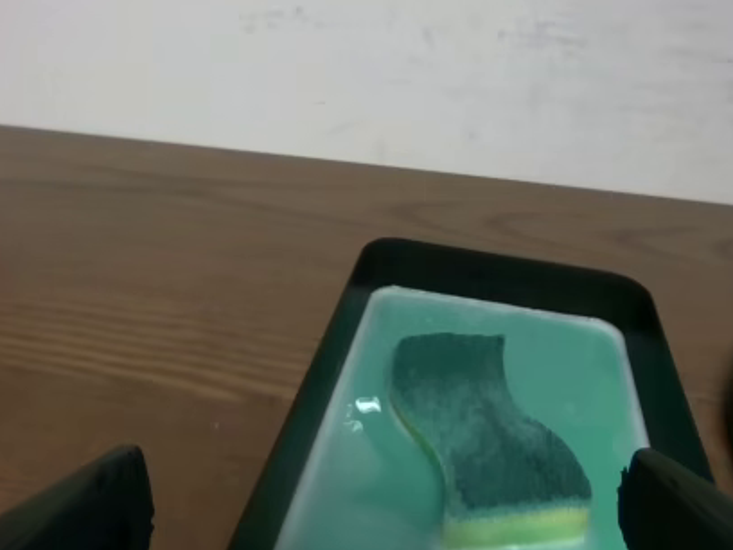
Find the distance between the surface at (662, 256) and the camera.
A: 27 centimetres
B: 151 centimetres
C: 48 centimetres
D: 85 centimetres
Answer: C
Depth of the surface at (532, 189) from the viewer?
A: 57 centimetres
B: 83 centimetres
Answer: A
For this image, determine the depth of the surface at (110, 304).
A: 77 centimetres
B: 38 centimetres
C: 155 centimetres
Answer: B
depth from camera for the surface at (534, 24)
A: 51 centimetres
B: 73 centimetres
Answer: A
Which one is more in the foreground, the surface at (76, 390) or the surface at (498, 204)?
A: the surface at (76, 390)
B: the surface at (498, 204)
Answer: A
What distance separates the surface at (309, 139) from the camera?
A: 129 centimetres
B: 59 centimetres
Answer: B
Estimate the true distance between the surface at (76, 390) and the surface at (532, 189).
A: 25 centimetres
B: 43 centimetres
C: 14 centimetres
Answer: B
